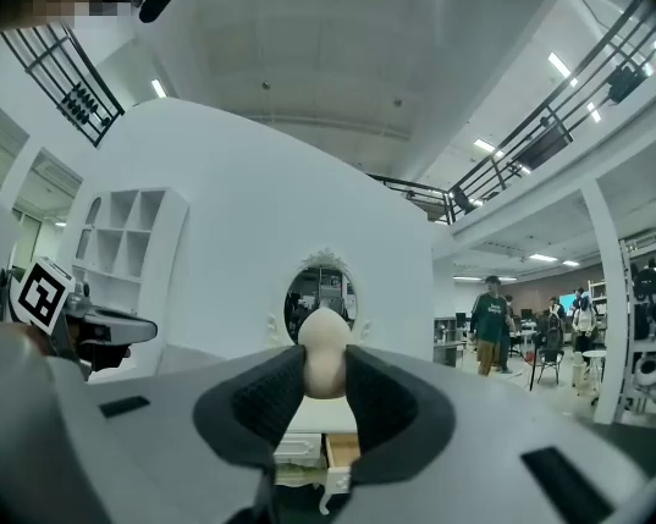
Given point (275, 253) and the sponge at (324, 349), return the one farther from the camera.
point (275, 253)
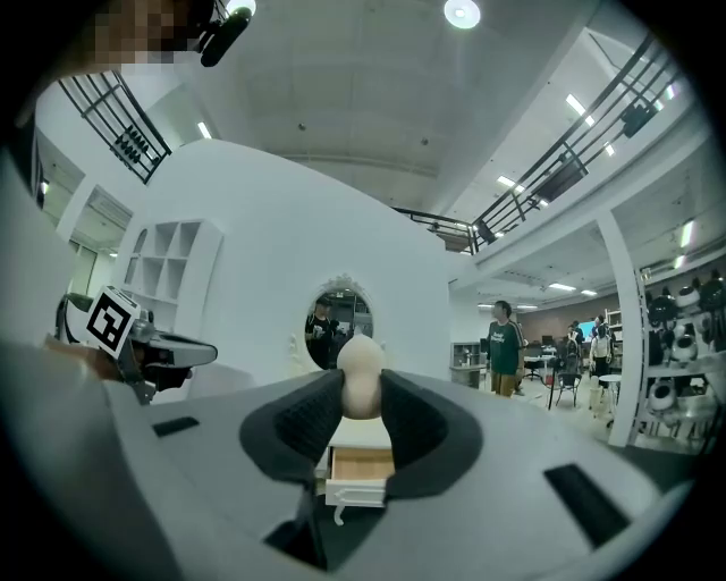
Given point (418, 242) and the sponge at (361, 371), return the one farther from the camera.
point (418, 242)
